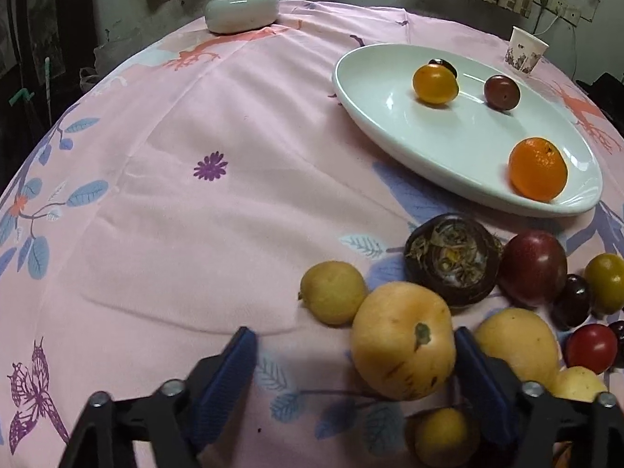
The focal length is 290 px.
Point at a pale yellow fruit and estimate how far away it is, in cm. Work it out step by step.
Pixel: (332, 290)
Edge pixels: (316, 318), (347, 263)
Apparent size = √((347 − 316)² + (318 − 263)²) = 63 px
Physical size ≈ 2.6 cm
Depth = focal length × physical size ÷ apparent size = 290 × 2.6 ÷ 63 = 12.0 cm
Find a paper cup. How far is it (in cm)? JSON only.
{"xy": [526, 49], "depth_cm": 33.4}
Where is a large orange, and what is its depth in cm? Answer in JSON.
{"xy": [536, 164], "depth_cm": 15.7}
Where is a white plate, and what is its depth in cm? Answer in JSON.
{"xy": [460, 145], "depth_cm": 20.4}
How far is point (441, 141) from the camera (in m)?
0.203
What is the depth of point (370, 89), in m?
0.227
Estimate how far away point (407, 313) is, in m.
0.100
